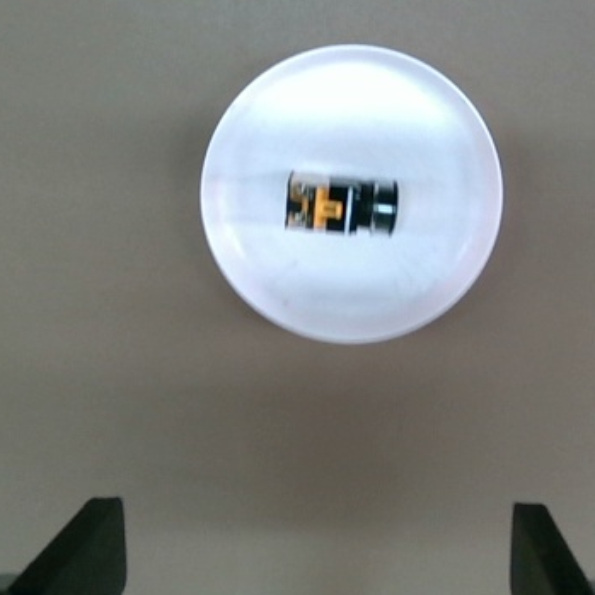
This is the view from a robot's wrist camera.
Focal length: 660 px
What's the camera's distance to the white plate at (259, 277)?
approximately 43.2 cm
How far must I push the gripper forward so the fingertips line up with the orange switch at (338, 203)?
approximately 23.2 cm
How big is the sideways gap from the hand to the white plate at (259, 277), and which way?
5.7 cm left
